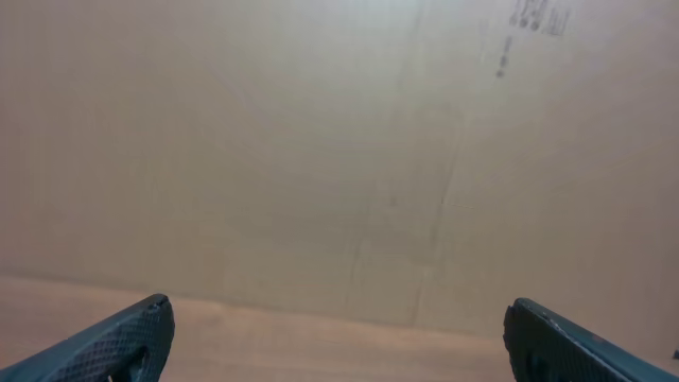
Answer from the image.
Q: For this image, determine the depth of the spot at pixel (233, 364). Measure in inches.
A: 19
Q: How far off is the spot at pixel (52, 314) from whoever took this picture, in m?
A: 0.49
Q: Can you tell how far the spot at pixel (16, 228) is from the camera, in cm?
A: 56
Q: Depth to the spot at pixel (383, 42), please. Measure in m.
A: 0.60
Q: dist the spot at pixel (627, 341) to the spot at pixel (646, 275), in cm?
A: 16
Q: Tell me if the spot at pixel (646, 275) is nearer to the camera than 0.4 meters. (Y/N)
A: N
